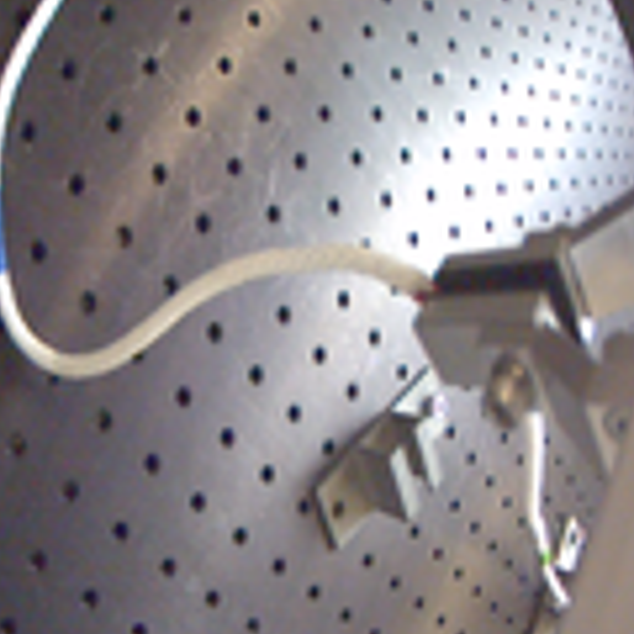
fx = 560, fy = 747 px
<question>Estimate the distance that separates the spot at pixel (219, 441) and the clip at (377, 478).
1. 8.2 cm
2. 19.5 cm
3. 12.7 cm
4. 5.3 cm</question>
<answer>1. 8.2 cm</answer>
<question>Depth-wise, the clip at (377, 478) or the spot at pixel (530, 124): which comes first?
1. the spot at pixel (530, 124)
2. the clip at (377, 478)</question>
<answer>2. the clip at (377, 478)</answer>
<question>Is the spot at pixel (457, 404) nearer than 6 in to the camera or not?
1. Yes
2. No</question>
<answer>2. No</answer>
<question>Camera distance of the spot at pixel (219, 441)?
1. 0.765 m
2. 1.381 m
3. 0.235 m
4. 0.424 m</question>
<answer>3. 0.235 m</answer>
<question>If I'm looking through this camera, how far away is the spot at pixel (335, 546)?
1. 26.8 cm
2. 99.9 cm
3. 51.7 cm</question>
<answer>1. 26.8 cm</answer>
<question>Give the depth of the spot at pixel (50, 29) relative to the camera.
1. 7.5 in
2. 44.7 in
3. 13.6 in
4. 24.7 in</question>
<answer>1. 7.5 in</answer>
